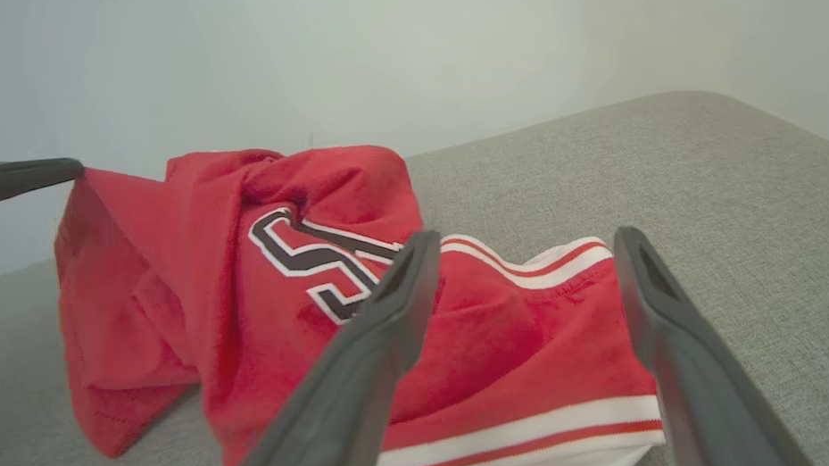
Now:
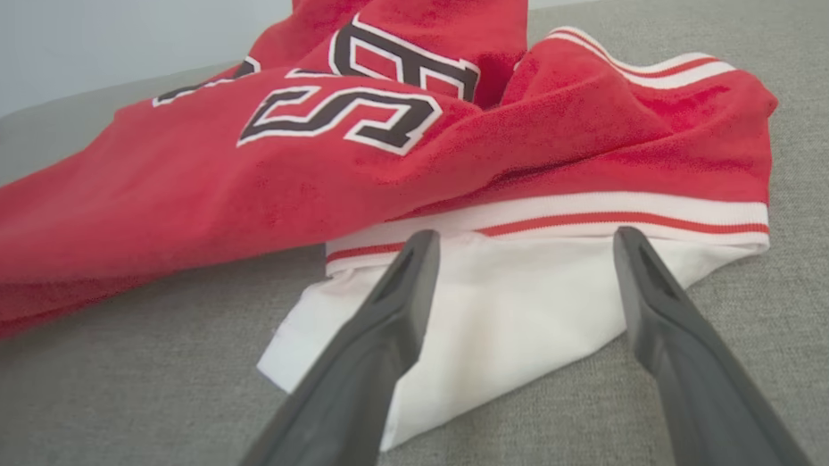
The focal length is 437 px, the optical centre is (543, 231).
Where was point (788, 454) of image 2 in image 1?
on the gripper
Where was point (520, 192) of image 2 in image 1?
hidden
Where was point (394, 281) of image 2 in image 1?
on the gripper
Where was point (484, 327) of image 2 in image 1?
out of view
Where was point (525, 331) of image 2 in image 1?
out of view
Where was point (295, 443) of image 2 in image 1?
on the gripper
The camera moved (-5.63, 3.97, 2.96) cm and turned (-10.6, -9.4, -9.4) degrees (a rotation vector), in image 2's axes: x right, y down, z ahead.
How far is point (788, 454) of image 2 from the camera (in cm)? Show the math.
In image 1: it moves with the camera, so can't triangulate
Estimated depth ≈ 5.8 cm
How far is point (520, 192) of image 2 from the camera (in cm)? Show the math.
In image 1: hidden, so can't triangulate
Estimated depth ≈ 17.0 cm
